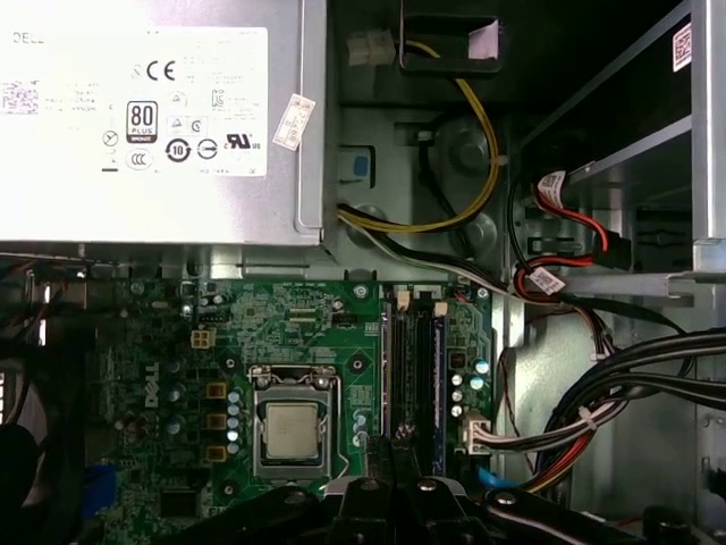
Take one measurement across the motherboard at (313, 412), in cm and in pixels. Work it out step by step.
Physical span ~ 23.5 cm
Endpoints: (92, 412), (489, 412)
Apparent span = 489 - 92 = 397 px
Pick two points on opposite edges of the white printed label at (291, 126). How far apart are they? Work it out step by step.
Physical span ~ 1.5 cm
Endpoints: (283, 147), (304, 97)
Apparent span = sqrt((304 - 283)**2 + (147 - 97)**2) = 54 px
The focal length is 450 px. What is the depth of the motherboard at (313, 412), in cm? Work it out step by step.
Distance = focal length * physical span / apparent span = 450 * 23.5 / 397 = 26.6 cm
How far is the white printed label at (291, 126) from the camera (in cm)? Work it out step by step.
Distance = focal length * physical span / apparent span = 450 * 1.5 / 54 = 12.5 cm
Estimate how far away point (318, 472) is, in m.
0.26
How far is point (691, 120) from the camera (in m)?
0.13
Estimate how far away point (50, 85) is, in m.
0.12
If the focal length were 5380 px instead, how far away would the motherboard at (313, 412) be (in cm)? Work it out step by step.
Distance = focal length * physical span / apparent span = 5380 * 23.5 / 397 = 318.5 cm
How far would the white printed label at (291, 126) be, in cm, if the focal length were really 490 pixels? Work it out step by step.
Distance = focal length * physical span / apparent span = 490 * 1.5 / 54 = 13.6 cm
